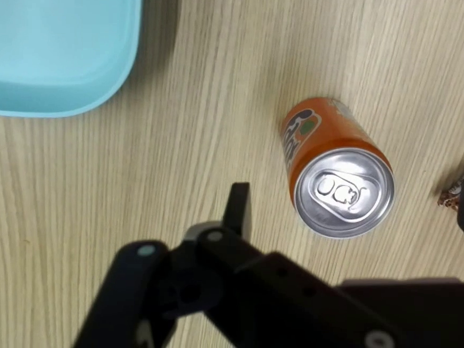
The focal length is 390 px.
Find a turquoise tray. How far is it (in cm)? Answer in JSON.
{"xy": [38, 21], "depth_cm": 26.1}
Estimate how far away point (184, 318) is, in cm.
36.3
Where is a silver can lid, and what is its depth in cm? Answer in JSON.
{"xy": [344, 195], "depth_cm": 20.3}
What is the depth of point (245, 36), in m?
0.272
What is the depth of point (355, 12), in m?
0.269
